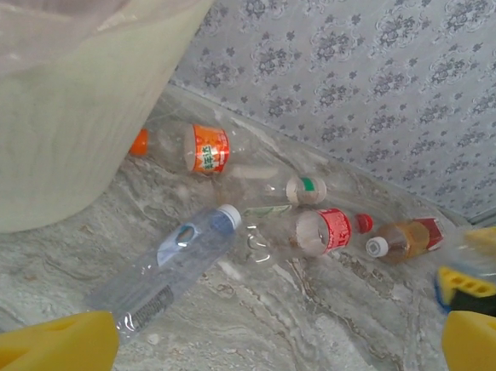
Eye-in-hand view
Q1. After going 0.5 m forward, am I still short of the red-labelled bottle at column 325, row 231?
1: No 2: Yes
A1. 1

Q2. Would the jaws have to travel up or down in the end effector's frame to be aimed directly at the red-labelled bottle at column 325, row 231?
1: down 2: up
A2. 1

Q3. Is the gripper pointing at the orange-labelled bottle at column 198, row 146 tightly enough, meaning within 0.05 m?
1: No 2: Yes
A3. 1

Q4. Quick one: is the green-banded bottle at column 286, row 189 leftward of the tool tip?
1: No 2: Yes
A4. 1

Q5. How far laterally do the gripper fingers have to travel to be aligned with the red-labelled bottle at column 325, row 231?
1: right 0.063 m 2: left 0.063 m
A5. 1

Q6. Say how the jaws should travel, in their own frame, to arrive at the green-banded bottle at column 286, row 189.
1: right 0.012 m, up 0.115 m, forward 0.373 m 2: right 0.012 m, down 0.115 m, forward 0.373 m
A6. 2

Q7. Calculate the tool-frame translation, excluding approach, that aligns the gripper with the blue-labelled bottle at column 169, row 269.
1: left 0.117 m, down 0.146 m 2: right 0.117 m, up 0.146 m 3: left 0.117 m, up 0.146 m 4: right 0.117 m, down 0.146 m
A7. 1

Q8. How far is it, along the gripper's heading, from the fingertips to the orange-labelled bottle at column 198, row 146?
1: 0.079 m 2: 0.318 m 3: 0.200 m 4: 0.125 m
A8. 2

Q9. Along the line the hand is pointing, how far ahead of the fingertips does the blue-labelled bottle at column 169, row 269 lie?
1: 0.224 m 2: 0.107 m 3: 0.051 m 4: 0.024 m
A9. 1

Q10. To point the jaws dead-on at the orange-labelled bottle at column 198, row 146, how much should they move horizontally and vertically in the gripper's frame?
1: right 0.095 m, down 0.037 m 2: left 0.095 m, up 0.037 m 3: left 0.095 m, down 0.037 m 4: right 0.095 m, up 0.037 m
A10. 3

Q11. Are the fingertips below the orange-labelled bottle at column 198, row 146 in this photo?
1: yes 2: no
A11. 1

